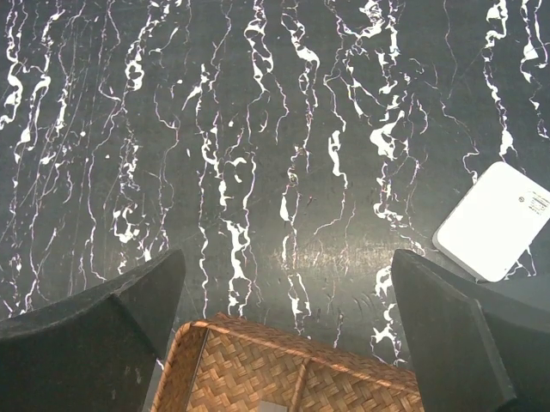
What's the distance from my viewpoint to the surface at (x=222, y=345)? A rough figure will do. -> about 38 cm
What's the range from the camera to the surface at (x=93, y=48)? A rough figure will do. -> about 50 cm
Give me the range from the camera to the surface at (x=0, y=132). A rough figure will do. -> about 49 cm
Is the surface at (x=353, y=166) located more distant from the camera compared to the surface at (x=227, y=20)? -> no
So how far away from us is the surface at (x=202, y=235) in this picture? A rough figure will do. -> about 41 cm
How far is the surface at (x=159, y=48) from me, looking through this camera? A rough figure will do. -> about 48 cm
